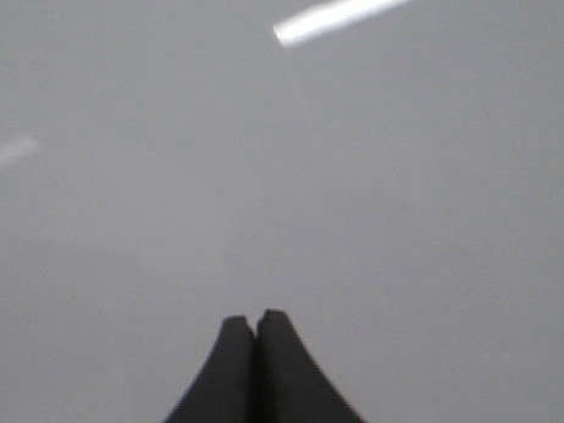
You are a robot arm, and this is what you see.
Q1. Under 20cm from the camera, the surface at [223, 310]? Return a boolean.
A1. false

